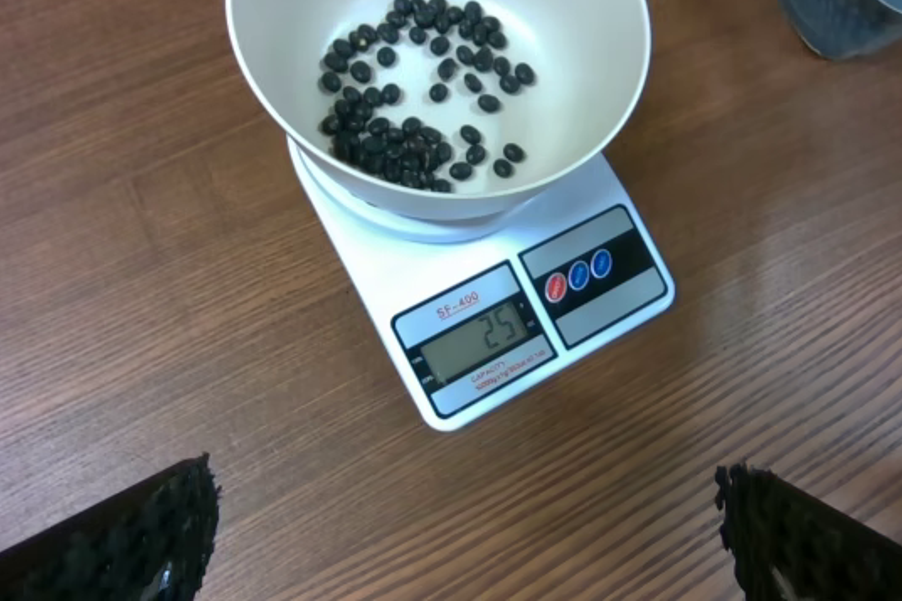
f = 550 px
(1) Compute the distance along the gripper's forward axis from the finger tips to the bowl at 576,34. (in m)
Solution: 0.227 m
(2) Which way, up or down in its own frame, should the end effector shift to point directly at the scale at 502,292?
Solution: down
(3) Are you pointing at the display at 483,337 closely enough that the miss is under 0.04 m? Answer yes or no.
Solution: no
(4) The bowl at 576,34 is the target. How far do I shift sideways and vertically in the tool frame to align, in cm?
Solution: 4.6 cm right and 7.1 cm up
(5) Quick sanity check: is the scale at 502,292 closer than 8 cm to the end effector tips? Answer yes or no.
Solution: no
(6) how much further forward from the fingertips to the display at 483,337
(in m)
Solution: 0.164 m
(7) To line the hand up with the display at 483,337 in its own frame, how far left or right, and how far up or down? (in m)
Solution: 0.001 m right and 0.064 m down
